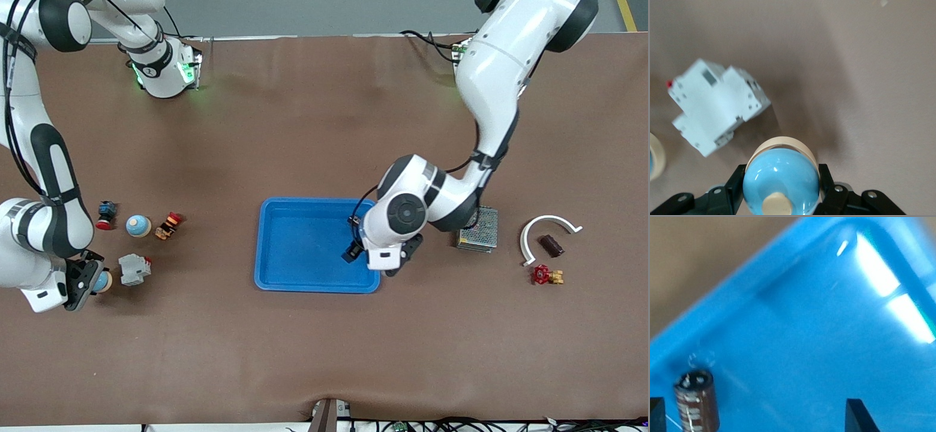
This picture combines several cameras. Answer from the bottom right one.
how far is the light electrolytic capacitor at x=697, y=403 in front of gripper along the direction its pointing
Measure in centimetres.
4.2
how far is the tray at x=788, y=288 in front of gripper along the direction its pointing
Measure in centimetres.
5.6
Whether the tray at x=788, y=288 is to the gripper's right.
yep
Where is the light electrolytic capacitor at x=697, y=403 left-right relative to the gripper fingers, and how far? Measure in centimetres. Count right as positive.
-4.2
